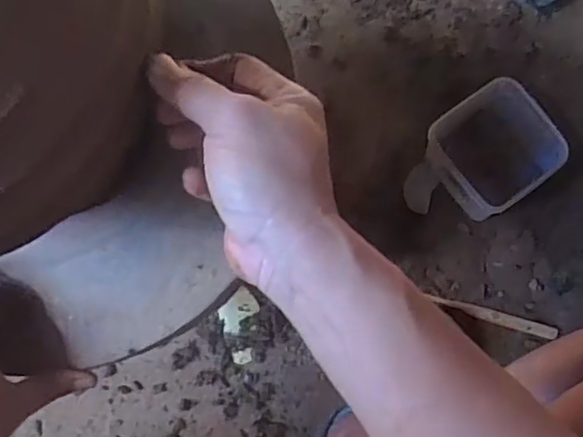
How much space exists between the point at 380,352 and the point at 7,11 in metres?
0.214

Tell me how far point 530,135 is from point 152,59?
491 mm

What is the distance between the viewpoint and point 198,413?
2.356 feet

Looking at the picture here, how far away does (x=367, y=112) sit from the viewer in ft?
2.551

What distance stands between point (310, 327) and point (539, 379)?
22.6 cm

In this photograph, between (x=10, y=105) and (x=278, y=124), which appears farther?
(x=278, y=124)

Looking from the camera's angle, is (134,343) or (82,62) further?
(134,343)

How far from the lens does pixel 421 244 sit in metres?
0.728

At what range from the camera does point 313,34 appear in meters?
0.791

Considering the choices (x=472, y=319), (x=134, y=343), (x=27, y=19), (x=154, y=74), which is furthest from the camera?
(x=472, y=319)

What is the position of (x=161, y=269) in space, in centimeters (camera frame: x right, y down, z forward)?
(-10.0, 4.1, 48.4)

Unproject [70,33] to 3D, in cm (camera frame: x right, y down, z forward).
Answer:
(-9.2, -7.8, 27.5)

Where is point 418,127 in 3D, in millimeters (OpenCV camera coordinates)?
(169, -120, 767)

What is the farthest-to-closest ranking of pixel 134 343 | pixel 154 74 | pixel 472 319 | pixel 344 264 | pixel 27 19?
pixel 472 319, pixel 134 343, pixel 154 74, pixel 344 264, pixel 27 19

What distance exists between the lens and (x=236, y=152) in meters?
0.295

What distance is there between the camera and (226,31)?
507mm

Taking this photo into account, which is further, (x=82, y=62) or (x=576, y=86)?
(x=576, y=86)

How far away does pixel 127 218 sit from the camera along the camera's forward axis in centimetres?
49.7

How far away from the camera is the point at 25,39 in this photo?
0.259 meters

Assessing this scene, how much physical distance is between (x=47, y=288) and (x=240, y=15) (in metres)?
0.264

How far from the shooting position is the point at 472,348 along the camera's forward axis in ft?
0.976

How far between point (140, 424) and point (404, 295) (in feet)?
1.735

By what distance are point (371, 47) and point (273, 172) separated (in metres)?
0.547
